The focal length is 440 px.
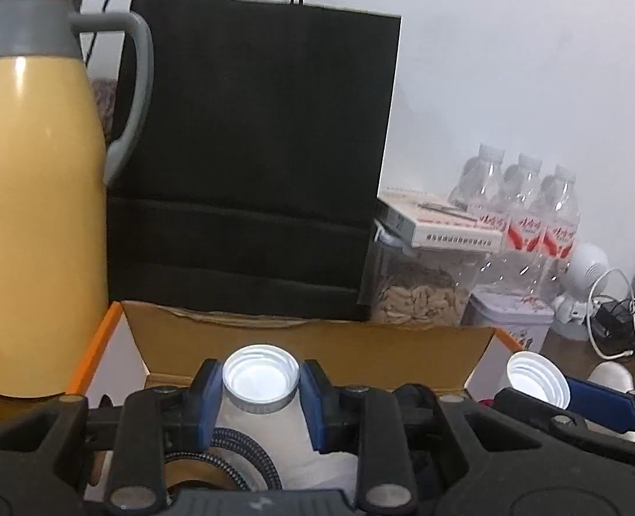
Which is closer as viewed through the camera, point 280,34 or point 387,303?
point 280,34

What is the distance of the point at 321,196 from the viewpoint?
40.0 centimetres

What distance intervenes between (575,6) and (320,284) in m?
0.541

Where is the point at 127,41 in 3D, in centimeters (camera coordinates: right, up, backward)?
(-16.9, 20.2, -33.8)

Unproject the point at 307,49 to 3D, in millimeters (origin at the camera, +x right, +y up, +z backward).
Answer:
(-5, 187, -358)

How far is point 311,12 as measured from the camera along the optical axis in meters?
0.348

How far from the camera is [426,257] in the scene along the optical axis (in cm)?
40.1

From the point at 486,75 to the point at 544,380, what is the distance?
42.9 centimetres

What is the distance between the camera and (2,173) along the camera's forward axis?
0.715 feet

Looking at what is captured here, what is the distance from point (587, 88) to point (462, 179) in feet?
0.845

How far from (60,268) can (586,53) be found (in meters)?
0.688

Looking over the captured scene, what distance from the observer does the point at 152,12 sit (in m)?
0.336

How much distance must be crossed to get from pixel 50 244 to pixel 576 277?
61.8 centimetres

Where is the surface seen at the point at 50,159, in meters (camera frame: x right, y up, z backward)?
(-0.171, 0.065, -0.238)

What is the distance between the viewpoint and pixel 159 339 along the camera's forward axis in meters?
0.317

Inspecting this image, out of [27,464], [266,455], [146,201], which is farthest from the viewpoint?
[146,201]

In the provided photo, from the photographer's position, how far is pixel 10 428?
0.231 ft

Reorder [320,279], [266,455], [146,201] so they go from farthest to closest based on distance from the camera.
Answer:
[320,279] → [146,201] → [266,455]

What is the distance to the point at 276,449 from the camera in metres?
0.215

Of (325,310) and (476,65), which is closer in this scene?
(325,310)

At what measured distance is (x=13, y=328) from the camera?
9.74 inches

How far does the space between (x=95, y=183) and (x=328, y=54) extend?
22.7 centimetres

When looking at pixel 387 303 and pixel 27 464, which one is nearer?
pixel 27 464
